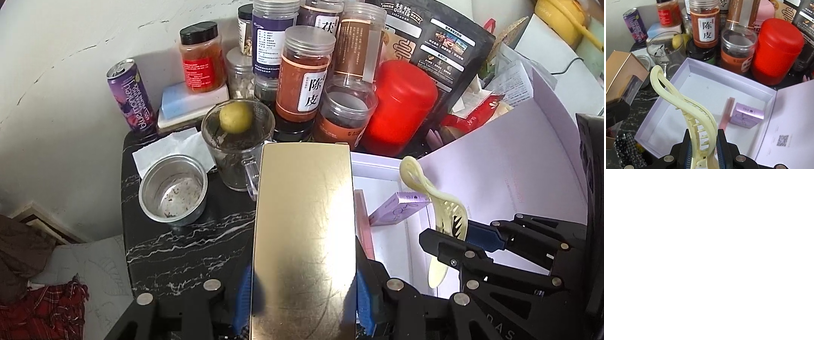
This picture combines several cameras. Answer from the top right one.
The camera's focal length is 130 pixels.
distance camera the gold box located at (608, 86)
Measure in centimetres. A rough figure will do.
10 cm.

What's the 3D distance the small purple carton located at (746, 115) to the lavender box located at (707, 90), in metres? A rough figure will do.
0.14 m.

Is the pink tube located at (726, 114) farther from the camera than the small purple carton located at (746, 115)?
Yes.

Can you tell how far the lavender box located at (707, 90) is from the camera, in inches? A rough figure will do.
13 in.

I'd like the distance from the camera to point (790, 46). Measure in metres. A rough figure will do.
0.21 m.

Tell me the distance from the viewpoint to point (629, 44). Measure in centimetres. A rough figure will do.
49 cm.

